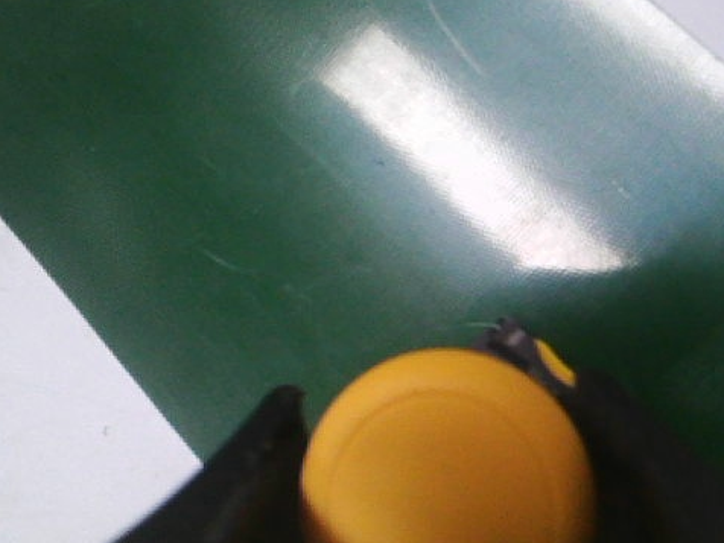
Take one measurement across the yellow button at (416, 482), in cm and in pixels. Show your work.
Actual size ~ 3.7 cm
Endpoints: (303, 482), (593, 482)
Apparent size = 593 - 303 = 290 px
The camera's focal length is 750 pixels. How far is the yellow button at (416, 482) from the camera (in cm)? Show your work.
Depth = focal length * actual size / apparent size = 750 * 3.7 / 290 = 9.6 cm
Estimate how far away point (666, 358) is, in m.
0.162
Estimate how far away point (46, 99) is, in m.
0.199
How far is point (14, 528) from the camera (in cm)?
26.8
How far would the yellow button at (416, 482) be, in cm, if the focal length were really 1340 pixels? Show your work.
Depth = focal length * actual size / apparent size = 1340 * 3.7 / 290 = 17.1 cm
